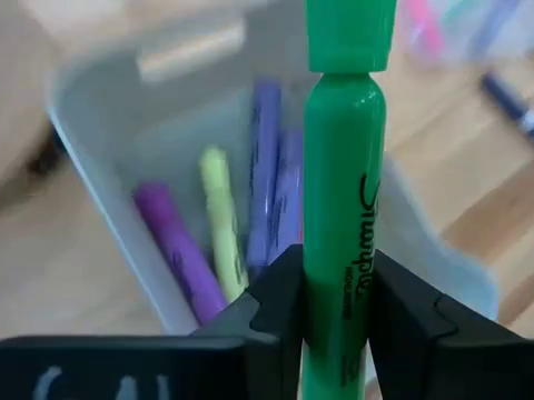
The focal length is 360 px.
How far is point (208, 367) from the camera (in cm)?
3.5
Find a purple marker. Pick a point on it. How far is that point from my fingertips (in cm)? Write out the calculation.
Where the fingertips would meet: pixel (338, 266), depth ≈ 11.0 cm
Purple marker: pixel (193, 272), depth ≈ 19.2 cm
Forward = object depth - fingertip depth = 19.2 - 11.0 = 8.2 cm
Right of the fingertips ≈ -7.0 cm
Down from the fingertips ≈ 1.8 cm
Total distance = sqrt(forward^2 + right^2 + down^2) = sqrt(8.2^2 + (-7.0)^2 + 1.8^2) = 10.9 cm
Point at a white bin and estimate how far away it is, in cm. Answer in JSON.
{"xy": [138, 115], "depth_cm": 19.2}
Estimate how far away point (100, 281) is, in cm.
20.4
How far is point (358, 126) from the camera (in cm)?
6.9
